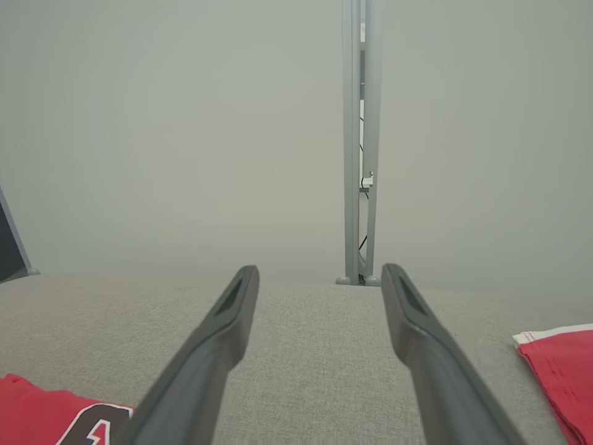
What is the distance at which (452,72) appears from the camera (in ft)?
1.90

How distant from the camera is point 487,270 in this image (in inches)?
25.92

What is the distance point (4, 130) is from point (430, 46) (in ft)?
3.37

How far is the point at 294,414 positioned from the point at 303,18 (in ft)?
2.22

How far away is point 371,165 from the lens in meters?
0.67

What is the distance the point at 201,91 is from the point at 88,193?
41.0 centimetres

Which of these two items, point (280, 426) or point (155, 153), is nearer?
point (280, 426)

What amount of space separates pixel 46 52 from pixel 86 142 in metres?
0.21

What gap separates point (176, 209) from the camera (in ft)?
2.58

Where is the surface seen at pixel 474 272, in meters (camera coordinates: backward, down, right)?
(-0.668, 0.116, 0.411)

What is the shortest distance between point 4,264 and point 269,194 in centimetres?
135.4

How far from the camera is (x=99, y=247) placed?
0.86m

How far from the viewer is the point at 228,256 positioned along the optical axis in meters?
0.80

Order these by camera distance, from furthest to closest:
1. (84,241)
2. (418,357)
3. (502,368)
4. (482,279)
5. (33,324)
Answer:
(84,241) → (482,279) → (33,324) → (502,368) → (418,357)

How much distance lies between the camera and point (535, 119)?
0.56 meters

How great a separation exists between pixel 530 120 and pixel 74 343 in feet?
2.66

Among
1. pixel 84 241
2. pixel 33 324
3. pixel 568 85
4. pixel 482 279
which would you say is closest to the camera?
pixel 33 324

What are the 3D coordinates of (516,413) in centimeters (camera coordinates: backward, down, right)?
(-21.7, 15.2, 17.6)

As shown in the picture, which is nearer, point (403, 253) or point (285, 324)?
point (285, 324)

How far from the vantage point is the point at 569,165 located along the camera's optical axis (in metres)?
0.56

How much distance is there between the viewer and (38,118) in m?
0.78

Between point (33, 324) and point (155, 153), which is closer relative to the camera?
point (33, 324)

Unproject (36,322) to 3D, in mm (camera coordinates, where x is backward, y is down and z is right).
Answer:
(-420, 137, -358)
